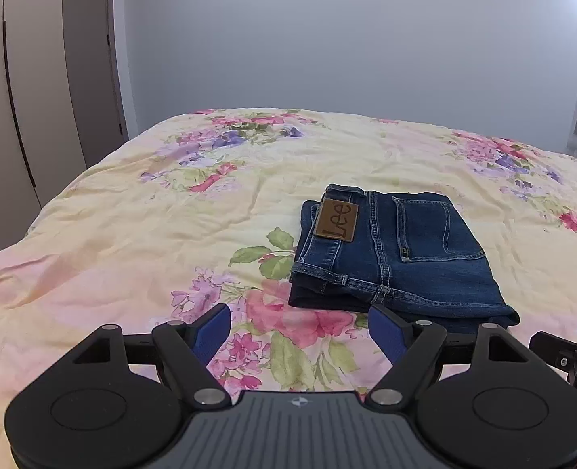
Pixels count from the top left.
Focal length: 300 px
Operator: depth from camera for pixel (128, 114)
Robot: That's 2504 millimetres.
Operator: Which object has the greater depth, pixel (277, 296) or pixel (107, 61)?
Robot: Pixel (107, 61) lies farther out.
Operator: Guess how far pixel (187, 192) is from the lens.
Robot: Maybe 530 millimetres.
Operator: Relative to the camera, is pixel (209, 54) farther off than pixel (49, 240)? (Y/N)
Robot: Y.
